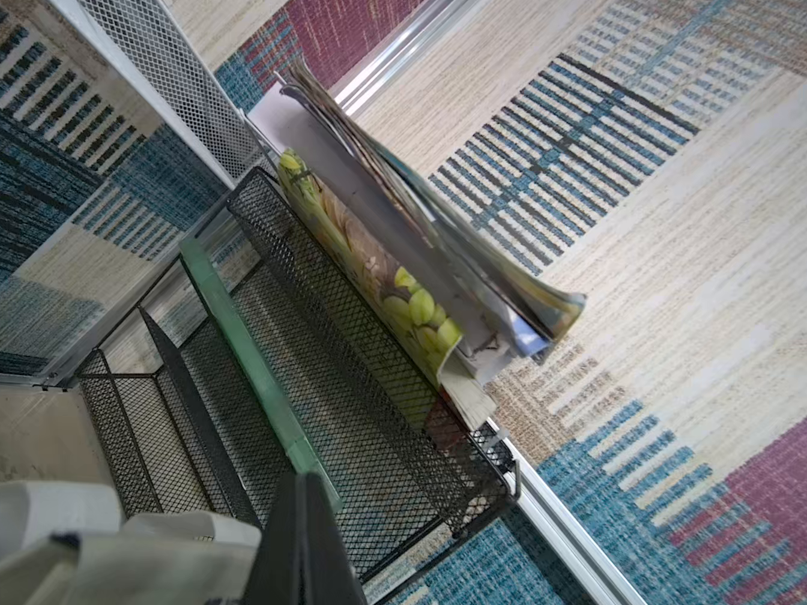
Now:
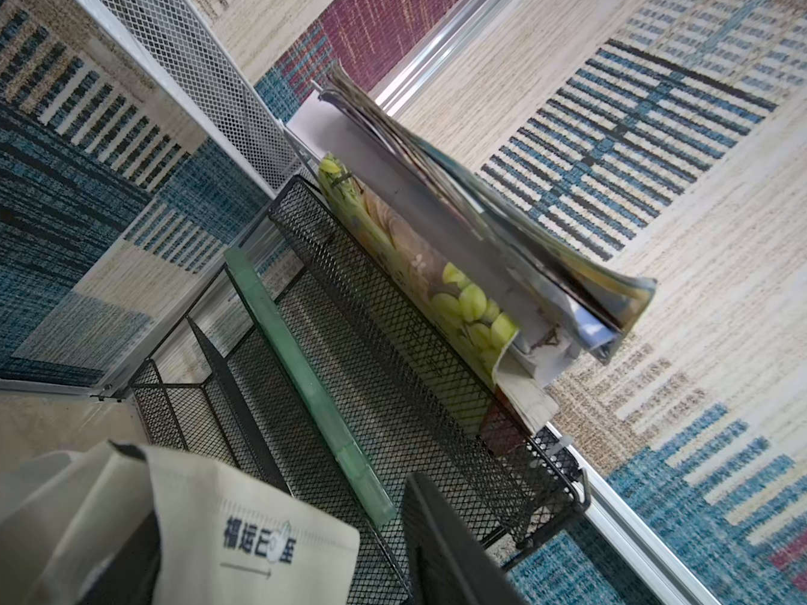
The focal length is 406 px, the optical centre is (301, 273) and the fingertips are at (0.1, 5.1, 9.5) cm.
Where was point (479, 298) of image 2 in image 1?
[427, 303]
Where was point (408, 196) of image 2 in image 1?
[365, 198]
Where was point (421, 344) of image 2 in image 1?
[373, 342]
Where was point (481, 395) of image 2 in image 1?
[427, 393]
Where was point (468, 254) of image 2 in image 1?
[419, 259]
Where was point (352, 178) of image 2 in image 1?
[311, 176]
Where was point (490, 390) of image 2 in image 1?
[435, 389]
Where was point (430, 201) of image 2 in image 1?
[385, 205]
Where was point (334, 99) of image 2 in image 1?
[296, 94]
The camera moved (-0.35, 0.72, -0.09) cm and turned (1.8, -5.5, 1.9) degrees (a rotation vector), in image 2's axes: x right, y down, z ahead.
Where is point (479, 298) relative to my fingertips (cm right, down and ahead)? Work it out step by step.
In image 1: (427, 303)
Lens distortion: small
Without the rotation = (427, 303) rotated by (-1.8, 5.5, -1.9) degrees = (473, 312)
Shift in y = 312 - 298 = 14 px
Pixels from centre = 312 - 273 = 39 px
Depth = (focal length * move down - pixels from centre * move ahead) / shift = (406 * 0.72 - 39 * (-0.09)) / 14 = (292.32 - (-3.51)) / 14 = 295.83 / 14 = 21.1 cm
Right of the camera = (x - centre x) * depth / focal length = (479 - 301) * 21.1 / 406 = 9.3 cm
Down from the camera = (y - centre y) * depth / focal length = (298 - 273) * 21.1 / 406 = 1.3 cm
Offset = (right, down, depth) - fingertips = (9.3, 1.3, 21.1) - (0.1, 5.1, 9.5) = (9.2, -3.8, 11.6) cm
Between the fingers? no
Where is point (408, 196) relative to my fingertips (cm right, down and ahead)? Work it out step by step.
In image 1: (365, 198)
Lens distortion: small
Without the rotation = (365, 198) rotated by (-1.8, 5.5, -1.9) degrees = (403, 207)
Shift in y = 207 - 196 = 11 px
Pixels from centre = 207 - 273 = -66 px
Depth = (focal length * move down - pixels from centre * move ahead) / shift = (406 * 0.72 - (-66) * (-0.09)) / 11 = (292.32 - 5.94) / 11 = 286.38 / 11 = 26.0 cm
Right of the camera ~ 6.9 cm
Down from the camera ~ -4.6 cm
Offset = (right, down, depth) - fingertips = (6.9, -4.6, 26.0) - (0.1, 5.1, 9.5) = (6.8, -9.7, 16.5) cm
Between the fingers? no
